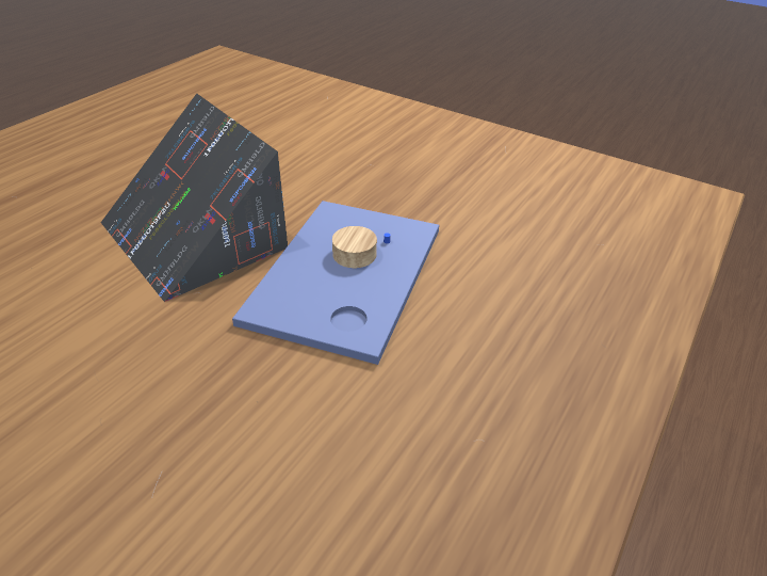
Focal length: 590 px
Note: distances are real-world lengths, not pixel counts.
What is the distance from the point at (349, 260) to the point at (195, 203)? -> Around 15.3 centimeters.
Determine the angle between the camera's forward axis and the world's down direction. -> Around 49 deg.
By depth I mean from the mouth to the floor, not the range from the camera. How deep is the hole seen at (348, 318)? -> Around 0.5 centimeters.
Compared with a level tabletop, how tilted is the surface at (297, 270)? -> Around 0 deg.
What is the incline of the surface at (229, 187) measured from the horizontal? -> Around 39 deg.
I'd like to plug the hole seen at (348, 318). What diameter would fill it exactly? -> Around 3.1 centimeters.
